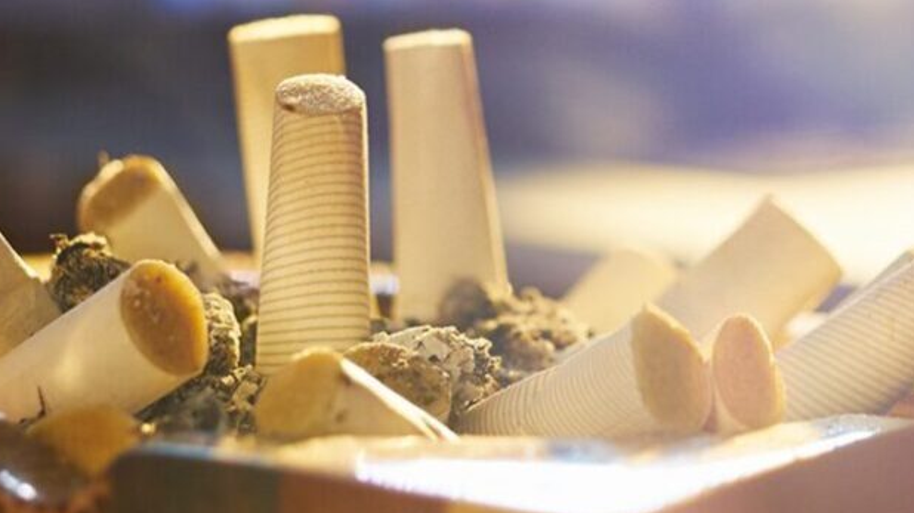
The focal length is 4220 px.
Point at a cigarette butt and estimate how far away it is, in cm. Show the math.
Location: (315, 222)
Edge pixels: (306, 349), (326, 76)
Span in pixels = sqrt((326 - 306)**2 + (349 - 76)**2) = 274 px
True span ~ 2.3 cm
Distance from the camera = focal length * true span / span in pixels = 4220 * 2.3 / 274 = 35.4 cm
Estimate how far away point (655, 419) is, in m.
0.342
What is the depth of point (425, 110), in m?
0.388
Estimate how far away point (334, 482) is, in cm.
32.6
